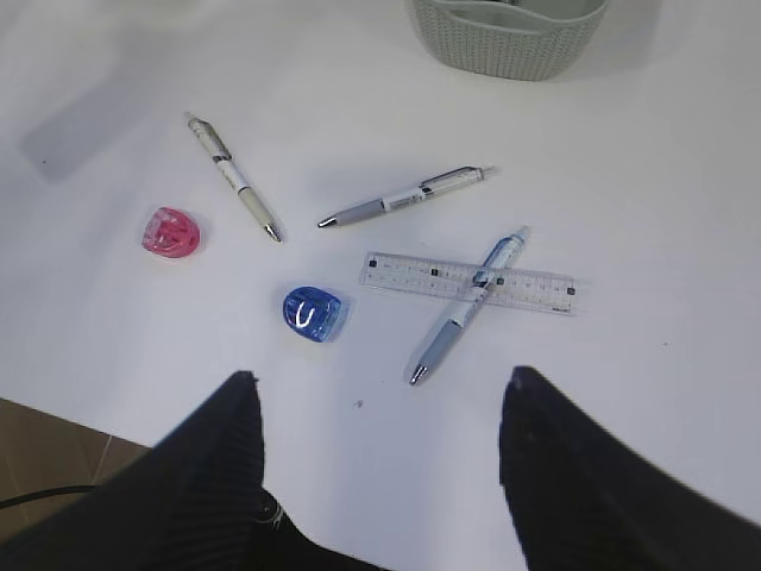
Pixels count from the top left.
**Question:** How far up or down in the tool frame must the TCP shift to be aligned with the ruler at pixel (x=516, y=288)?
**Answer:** Down 12.3cm

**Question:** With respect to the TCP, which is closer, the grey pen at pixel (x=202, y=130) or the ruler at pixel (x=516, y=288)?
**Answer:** The ruler

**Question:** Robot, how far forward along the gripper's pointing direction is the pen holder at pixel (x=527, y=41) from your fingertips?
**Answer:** 35.3cm

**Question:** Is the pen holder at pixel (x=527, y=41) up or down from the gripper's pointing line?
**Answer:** Up

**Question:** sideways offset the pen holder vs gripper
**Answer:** Right 11.6cm

